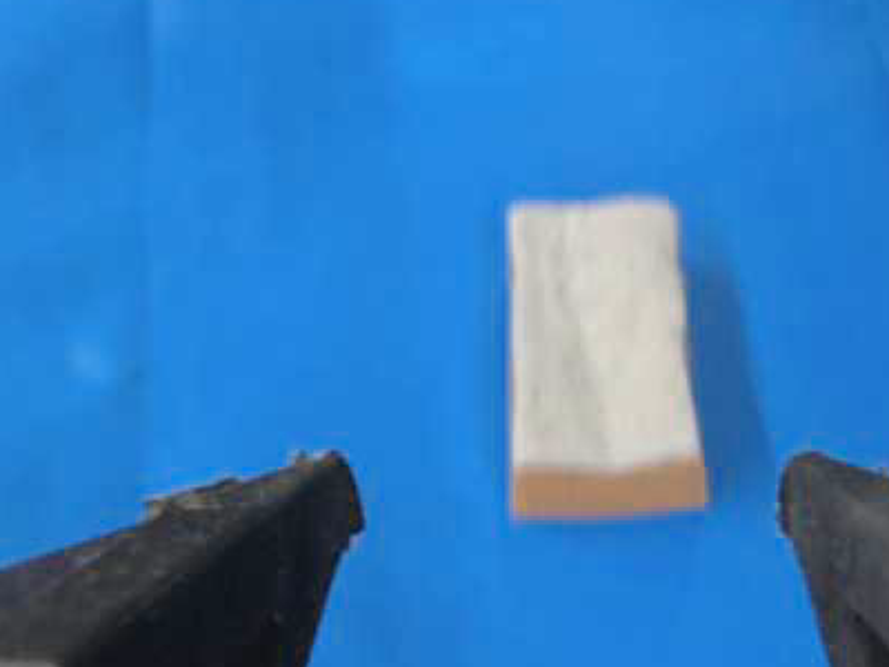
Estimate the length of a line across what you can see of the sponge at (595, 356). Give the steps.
Physical span ~ 5.2 cm
Opposite edges: (511, 358), (685, 355)
Span in the image = sqrt((685 - 511)**2 + (358 - 355)**2) = 174 px
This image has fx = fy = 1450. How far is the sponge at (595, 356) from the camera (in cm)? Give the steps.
Distance from the camera = focal length * physical span / span in the image = 1450 * 5.2 / 174 = 43.3 cm
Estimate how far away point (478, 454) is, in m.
0.443
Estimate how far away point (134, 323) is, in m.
0.476
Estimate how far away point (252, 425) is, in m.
0.451
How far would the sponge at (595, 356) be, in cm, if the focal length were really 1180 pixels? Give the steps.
Distance from the camera = focal length * physical span / span in the image = 1180 * 5.2 / 174 = 35.3 cm
